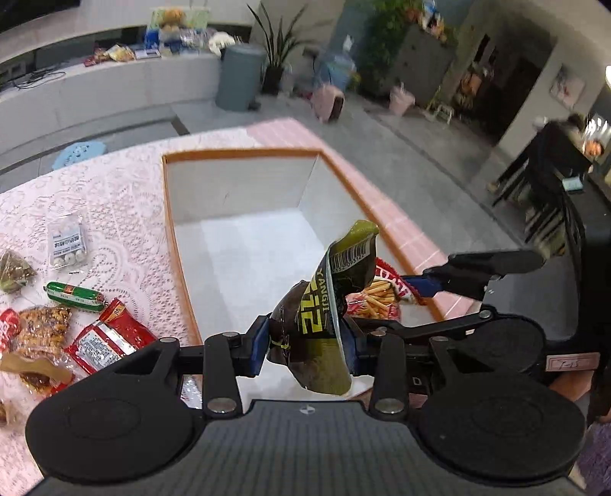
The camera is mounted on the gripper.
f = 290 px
1. Where in the image do you see the dark green snack packet, and how far from the camera (in m)? Answer in JSON.
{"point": [328, 305], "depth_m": 0.11}
2. What's the camera's distance to the spot at <424, 44>? (Unit: m) Answer in JSON.
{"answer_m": 1.95}
